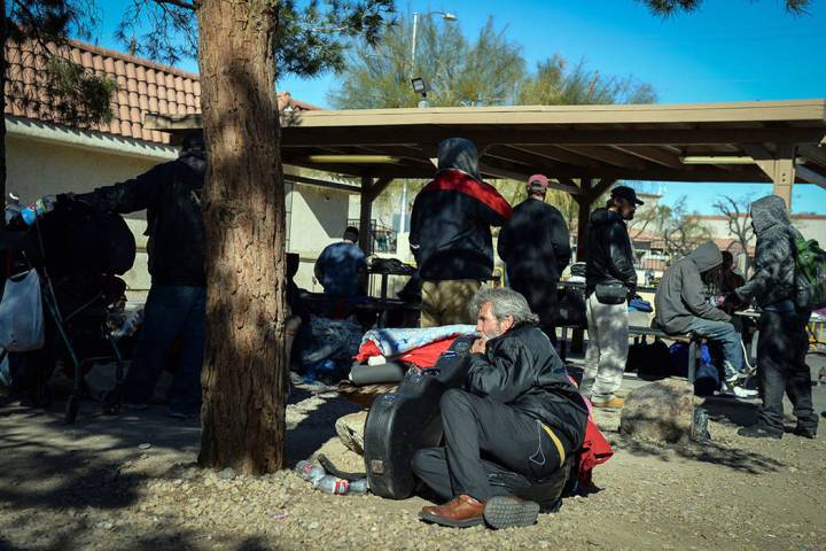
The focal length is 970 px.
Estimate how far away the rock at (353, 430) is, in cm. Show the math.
Opposite edges: (359, 411), (359, 455)
True span: about 25.2 cm
Span in the image = 455 - 411 = 44 px
Depth = focal length * true span / span in the image = 970 * 25.2 / 44 = 555.5 cm
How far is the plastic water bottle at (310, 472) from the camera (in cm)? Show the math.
Opposite edges: (298, 462), (321, 479)
True span: about 14.7 cm
Span in the image = sqrt((321 - 298)^2 + (479 - 462)^2) = 29 px
Depth = focal length * true span / span in the image = 970 * 14.7 / 29 = 491.7 cm
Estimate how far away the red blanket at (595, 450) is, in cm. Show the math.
Opposite edges: (598, 426), (584, 484)
True span: about 32.0 cm
Span in the image = sqrt((598 - 584)^2 + (484 - 426)^2) = 60 px
Depth = focal length * true span / span in the image = 970 * 32.0 / 60 = 517.3 cm
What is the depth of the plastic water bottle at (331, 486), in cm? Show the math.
Opposite edges: (312, 482), (349, 491)
True span: about 18.7 cm
Span in the image = sqrt((349 - 312)^2 + (491 - 482)^2) = 38 px
Depth = focal length * true span / span in the image = 970 * 18.7 / 38 = 477.3 cm
